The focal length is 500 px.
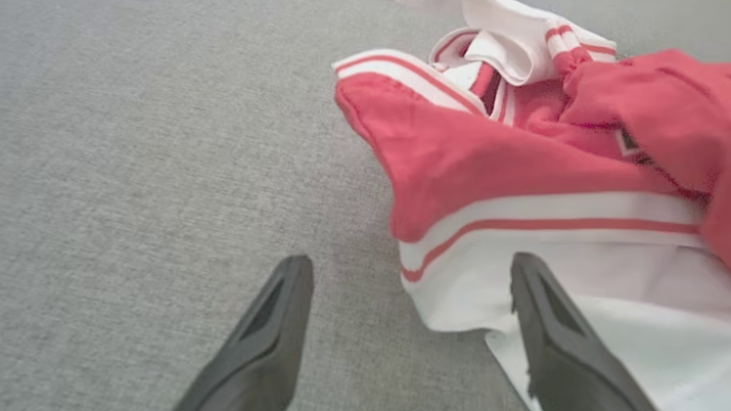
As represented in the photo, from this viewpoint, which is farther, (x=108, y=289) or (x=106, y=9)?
(x=106, y=9)

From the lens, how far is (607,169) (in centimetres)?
14.1

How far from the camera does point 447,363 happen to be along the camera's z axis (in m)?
0.147

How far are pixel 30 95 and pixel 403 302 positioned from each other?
174mm

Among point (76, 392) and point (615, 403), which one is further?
point (76, 392)

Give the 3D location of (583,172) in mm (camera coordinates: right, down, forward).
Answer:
(62, -10, 139)

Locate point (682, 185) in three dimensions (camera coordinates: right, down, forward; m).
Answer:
(0.094, -0.006, 0.141)

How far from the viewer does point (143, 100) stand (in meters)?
0.220

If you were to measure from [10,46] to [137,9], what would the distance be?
0.073 m

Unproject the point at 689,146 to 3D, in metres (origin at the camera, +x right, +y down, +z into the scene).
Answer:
(0.092, -0.017, 0.135)

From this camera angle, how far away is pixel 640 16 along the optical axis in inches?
24.06

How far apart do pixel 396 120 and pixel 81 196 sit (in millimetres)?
111

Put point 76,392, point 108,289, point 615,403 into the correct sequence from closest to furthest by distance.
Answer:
point 615,403 < point 76,392 < point 108,289

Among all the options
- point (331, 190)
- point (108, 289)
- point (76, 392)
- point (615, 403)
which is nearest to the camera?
point (615, 403)

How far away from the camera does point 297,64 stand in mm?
264

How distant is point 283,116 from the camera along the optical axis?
225mm

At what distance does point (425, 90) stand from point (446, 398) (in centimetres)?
9.0

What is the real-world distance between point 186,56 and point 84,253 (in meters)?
0.130

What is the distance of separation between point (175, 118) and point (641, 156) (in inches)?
6.91

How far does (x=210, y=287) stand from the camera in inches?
6.12

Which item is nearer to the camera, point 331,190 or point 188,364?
point 188,364

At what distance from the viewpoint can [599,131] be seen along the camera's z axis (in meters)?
0.161

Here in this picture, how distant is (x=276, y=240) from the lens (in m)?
0.171
